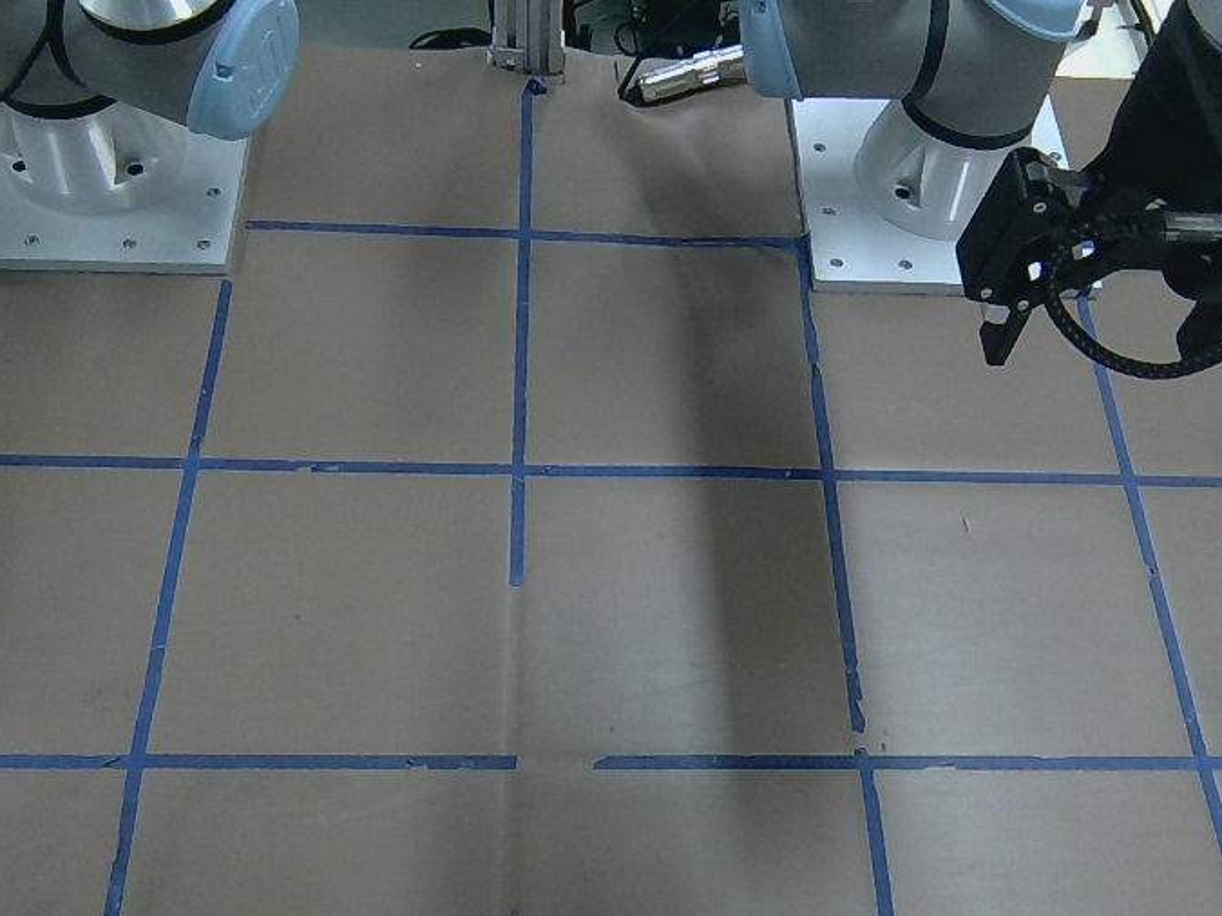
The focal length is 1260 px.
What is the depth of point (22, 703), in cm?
86.2
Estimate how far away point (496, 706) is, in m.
0.870
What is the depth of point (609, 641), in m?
0.900
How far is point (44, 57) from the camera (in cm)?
92.4
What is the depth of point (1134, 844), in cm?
84.2
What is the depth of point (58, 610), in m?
0.898
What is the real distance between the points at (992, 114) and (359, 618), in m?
0.631
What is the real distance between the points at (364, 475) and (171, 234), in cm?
29.0
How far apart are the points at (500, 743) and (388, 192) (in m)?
0.526
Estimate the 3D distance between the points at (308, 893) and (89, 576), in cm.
29.1
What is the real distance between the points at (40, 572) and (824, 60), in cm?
68.8
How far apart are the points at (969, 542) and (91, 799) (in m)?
0.648
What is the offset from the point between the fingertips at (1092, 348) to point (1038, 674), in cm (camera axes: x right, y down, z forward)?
8.8, 17.4, 33.4
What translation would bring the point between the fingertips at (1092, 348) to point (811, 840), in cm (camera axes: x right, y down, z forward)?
-8.6, 27.8, 26.3
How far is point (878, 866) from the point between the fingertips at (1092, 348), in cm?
39.5
